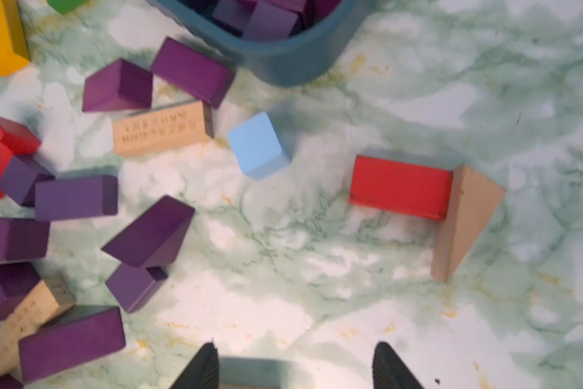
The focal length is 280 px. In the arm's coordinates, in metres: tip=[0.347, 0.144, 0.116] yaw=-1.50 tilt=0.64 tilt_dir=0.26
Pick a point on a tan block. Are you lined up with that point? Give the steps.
Tan block: at (177, 126)
Spot straight below the gripper: (309, 302)
Gap right in the picture ≈ -0.097 m
Gap up in the picture ≈ 0.116 m
Picture right, in the arm's axes = (cos(yaw), sin(yaw)) = (cos(-1.50), sin(-1.50)) = (0.071, -0.997)
Picture up, in the arm's axes = (-sin(yaw), cos(yaw)) = (0.997, 0.071)
Move = gap right · picture right + gap up · picture up = -0.097 · (0.071, -0.997) + 0.116 · (0.997, 0.071) = (0.109, 0.105) m
Goal = tip + move = (0.347, 0.144) + (0.109, 0.105) = (0.456, 0.249) m
Distance to move = √(0.109² + 0.105²) = 0.151 m
Lined up (within 0.02 m)? 0.151 ≥ 0.02, so no
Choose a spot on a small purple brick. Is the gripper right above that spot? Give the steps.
Small purple brick: at (1, 286)
Spot straight below the gripper: (309, 302)
Gap right in the picture ≈ -0.215 m
Gap up in the picture ≈ 0.007 m
Picture right, in the arm's axes = (cos(yaw), sin(yaw)) = (cos(-1.50), sin(-1.50)) = (0.071, -0.997)
Picture up, in the arm's axes = (-sin(yaw), cos(yaw)) = (0.997, 0.071)
Move = gap right · picture right + gap up · picture up = -0.215 · (0.071, -0.997) + 0.007 · (0.997, 0.071) = (-0.008, 0.215) m
Goal = tip + move = (0.347, 0.144) + (-0.008, 0.215) = (0.339, 0.359) m
Distance to move = √((-0.008)² + 0.215²) = 0.215 m
Lined up (within 0.02 m)? 0.215 ≥ 0.02, so no
